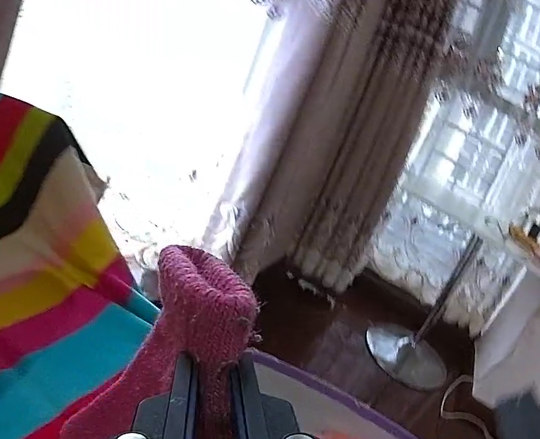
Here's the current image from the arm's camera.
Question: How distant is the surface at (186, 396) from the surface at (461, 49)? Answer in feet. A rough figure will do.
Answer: 6 feet

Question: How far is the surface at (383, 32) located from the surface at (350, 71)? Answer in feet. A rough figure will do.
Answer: 1 foot

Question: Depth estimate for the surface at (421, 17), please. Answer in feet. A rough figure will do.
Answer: 5 feet

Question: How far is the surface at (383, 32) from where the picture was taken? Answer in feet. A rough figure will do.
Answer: 5 feet

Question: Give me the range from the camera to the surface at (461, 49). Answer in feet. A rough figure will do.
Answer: 5 feet

